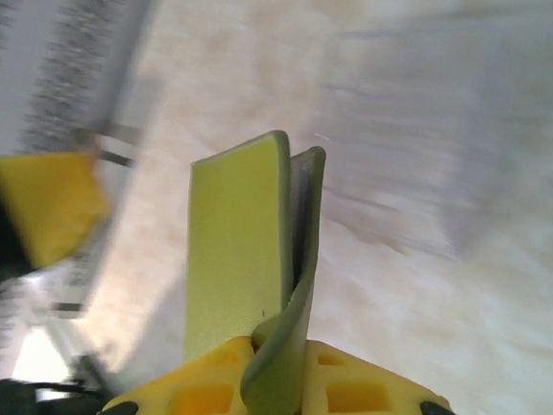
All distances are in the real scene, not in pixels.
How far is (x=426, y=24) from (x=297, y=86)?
4.76 inches

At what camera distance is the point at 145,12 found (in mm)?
650

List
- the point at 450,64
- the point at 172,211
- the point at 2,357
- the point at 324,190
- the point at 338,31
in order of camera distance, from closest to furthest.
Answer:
the point at 450,64 < the point at 324,190 < the point at 338,31 < the point at 172,211 < the point at 2,357

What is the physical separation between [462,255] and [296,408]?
0.204 meters

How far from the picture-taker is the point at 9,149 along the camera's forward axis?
579mm

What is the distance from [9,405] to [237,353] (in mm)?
407

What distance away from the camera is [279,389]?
0.213 ft

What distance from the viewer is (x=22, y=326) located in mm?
650

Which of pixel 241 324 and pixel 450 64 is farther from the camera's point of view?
pixel 450 64

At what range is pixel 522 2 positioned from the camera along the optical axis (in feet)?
0.801

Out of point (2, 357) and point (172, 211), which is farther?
point (2, 357)

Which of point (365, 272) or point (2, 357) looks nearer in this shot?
point (365, 272)

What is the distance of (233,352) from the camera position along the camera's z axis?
3.23 inches

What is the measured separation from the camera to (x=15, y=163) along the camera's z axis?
0.543ft

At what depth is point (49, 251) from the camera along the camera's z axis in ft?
0.552

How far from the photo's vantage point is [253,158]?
0.341 feet

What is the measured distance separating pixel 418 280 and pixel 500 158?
90 mm

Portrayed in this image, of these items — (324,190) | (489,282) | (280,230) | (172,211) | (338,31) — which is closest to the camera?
(280,230)

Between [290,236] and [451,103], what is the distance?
0.220m

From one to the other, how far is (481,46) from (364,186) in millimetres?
120

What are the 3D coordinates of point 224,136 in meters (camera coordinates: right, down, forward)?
(-0.058, -0.077, 0.418)

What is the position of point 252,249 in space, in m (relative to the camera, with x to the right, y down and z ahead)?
(-0.006, 0.011, 0.099)

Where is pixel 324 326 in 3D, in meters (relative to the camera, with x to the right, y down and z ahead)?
(0.036, 0.089, 0.283)
